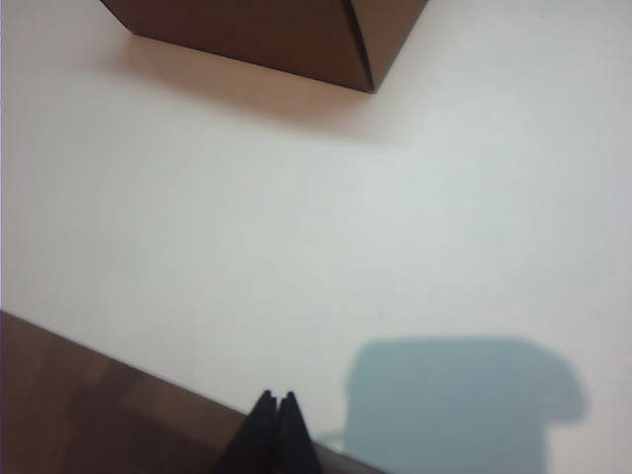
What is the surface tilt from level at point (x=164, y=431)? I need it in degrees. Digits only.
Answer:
1
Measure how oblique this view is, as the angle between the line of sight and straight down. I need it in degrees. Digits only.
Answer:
29
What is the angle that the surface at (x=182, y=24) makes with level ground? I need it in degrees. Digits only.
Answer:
90
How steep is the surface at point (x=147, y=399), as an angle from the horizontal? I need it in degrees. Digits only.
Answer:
0
